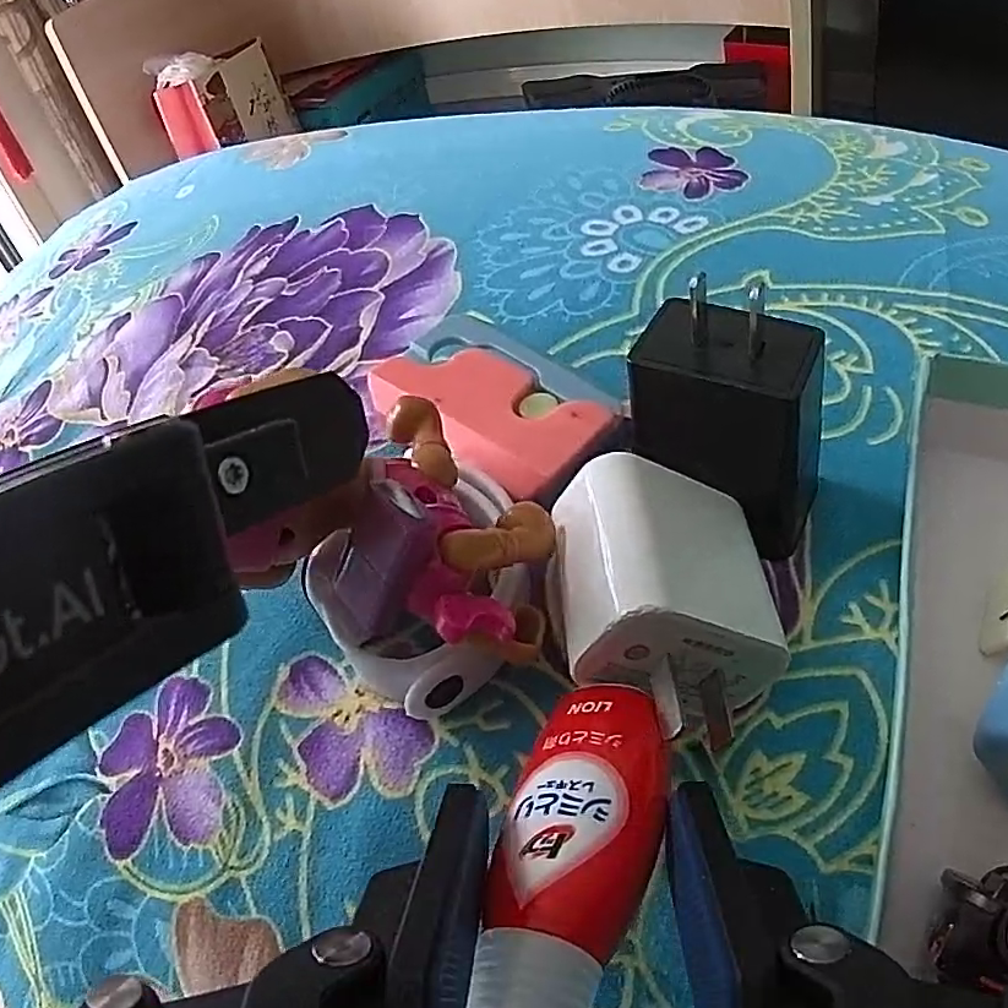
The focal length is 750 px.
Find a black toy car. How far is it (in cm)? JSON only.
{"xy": [997, 929], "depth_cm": 9.1}
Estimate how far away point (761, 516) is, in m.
0.164
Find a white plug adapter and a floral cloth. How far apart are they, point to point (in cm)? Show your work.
White plug adapter: at (657, 586), depth ≈ 13.0 cm
Floral cloth: at (221, 818), depth ≈ 15.4 cm
Difference across the image ≈ 10.8 cm
Depth difference = 15.4 - 13.0 = 2.4 cm
Total distance = √(difference across the image² + depth difference²) = √(10.8² + 2.4²) = 11.1 cm
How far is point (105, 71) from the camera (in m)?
0.915
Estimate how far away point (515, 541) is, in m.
0.143
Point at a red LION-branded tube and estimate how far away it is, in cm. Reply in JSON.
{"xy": [575, 856], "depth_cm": 10.6}
